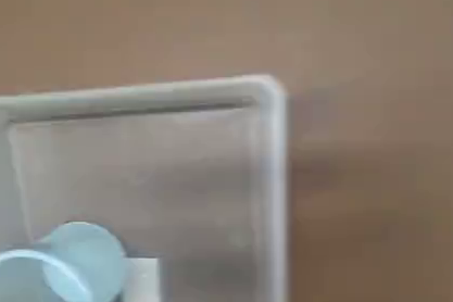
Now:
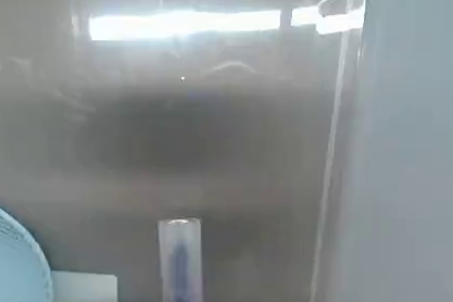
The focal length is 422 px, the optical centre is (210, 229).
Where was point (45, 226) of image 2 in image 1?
[120, 234]
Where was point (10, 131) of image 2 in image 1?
[104, 190]
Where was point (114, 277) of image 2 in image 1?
[156, 259]
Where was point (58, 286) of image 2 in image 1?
[127, 265]
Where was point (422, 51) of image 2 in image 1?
[291, 138]
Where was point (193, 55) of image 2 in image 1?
[185, 150]
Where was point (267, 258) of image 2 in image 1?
[231, 244]
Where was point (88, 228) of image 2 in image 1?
[141, 234]
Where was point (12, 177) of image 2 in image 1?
[105, 211]
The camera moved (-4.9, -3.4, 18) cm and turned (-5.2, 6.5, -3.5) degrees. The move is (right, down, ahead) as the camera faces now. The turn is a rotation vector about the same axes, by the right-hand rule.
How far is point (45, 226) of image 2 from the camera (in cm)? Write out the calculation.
In image 1: (120, 234)
Lens distortion: small
Without the rotation = (120, 234) rotated by (5.2, -6.5, 3.5) degrees = (69, 188)
Parallax in y = 188 - 226 = -38 px
Pixels from centre = 188 - 229 = -41 px
Depth = (focal length * move down - pixels from centre * move ahead) / parallax = (422 * (-3.4) - (-41) * 18) / (-38) = (-1434.8 - (-738)) / (-38) = -696.8 / (-38) = 18.3 cm
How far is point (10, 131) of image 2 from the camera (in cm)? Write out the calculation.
In image 1: (104, 190)
Lens distortion: small
Without the rotation = (104, 190) rotated by (5.2, -6.5, 3.5) degrees = (53, 141)
Parallax in x = 53 - 10 = 43 px
Pixels from centre = 53 - 210 = -157 px
Depth = (focal length * move right - pixels from centre * move ahead) / parallax = (422 * (-4.9) - (-157) * 18) / 43 = (-2067.8 - (-2826)) / 43 = 758.2 / 43 = 17.6 cm
